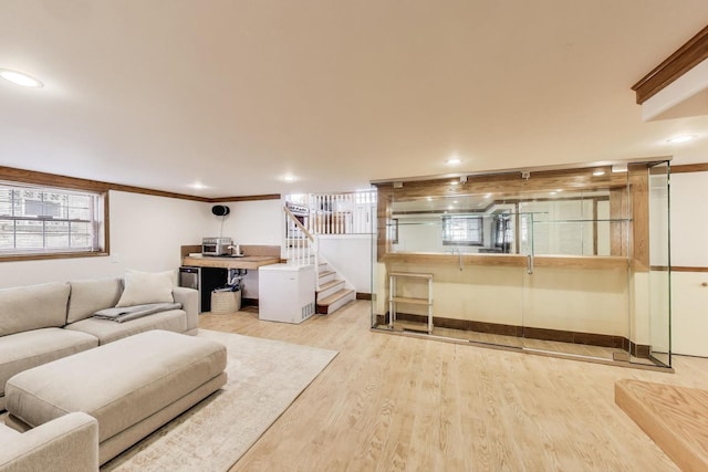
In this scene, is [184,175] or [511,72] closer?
[511,72]

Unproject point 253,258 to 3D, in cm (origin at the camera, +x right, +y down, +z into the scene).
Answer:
(-183, 40, 488)

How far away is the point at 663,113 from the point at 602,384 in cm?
241

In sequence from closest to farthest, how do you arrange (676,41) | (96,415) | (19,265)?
(676,41) → (96,415) → (19,265)

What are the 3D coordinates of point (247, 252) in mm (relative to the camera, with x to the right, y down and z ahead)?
(-2124, 330, 5320)

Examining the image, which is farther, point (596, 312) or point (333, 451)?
point (596, 312)

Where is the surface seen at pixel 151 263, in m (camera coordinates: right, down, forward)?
(-3.37, 0.46, 4.44)

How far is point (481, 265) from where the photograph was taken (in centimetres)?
373

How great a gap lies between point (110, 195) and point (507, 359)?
5.69m

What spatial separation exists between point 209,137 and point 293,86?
1112 millimetres

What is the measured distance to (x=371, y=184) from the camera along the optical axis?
12.9 ft

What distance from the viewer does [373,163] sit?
290 centimetres

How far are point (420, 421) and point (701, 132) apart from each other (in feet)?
9.96

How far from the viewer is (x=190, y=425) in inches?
74.7

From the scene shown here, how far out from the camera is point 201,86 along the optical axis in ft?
4.53

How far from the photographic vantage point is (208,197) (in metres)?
5.33

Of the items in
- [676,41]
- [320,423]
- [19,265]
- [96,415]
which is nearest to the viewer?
[676,41]

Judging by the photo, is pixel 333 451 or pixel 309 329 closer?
pixel 333 451

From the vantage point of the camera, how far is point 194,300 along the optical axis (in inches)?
136

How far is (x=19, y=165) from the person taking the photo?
9.73ft

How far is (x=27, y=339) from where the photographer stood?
2225mm

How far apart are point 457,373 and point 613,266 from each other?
228 cm

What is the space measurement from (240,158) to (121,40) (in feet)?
5.57
